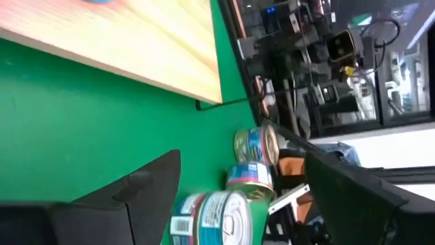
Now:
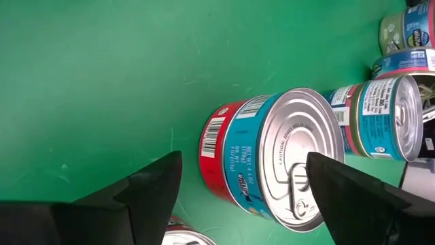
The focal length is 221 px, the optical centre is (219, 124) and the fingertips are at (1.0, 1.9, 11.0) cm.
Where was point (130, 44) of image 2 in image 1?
out of view
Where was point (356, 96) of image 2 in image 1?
[199, 207]
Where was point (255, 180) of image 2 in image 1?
out of view
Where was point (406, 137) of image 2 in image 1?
[238, 242]
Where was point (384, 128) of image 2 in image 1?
[216, 240]
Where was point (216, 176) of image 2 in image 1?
out of view
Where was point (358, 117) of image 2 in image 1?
[199, 228]
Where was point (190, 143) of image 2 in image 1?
out of view
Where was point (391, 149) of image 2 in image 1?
out of view
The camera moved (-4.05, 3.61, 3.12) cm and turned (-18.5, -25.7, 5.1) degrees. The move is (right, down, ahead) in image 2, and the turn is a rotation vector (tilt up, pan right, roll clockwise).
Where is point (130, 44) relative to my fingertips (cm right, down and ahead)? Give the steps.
Same point in image 1: out of view, so can't triangulate
Estimated depth ≈ 13.6 cm
Right of the camera = (x − centre x) × depth / focal length = (130 − 219) × 13.6 / 221 = -5.5 cm
Down from the camera = (y − centre y) × depth / focal length = (44 − 124) × 13.6 / 221 = -4.9 cm
Offset = (right, down, depth) − fingertips = (-5.5, -4.9, 13.6) − (1.0, 1.9, 11.0) = (-6.5, -6.8, 2.6) cm
Is that point where the fingertips would close? no
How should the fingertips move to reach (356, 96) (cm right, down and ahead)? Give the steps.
Same point in image 1: (199, 207)
Lens distortion: small
Without the rotation = (199, 207) rotated by (18.5, 25.7, -5.1) degrees = (305, 131)
Disparity in x = 305 − 356 = -51 px
Pixels from centre = 305 − 219 = 86 px
Depth = (focal length × move right − pixels from centre × move ahead) / disparity = (221 × (-4.05) − 86 × 3.12) / (-51) = (-895.05 − 268.32) / (-51) = -1163.37 / (-51) = 22.8 cm
Right of the camera ≈ 14.3 cm
Down from the camera ≈ -3.0 cm
Offset = (right, down, depth) − fingertips = (14.3, -3.0, 22.8) − (1.0, 1.9, 11.0) = (13.3, -4.9, 11.8) cm
Is that point where the fingertips would close? no
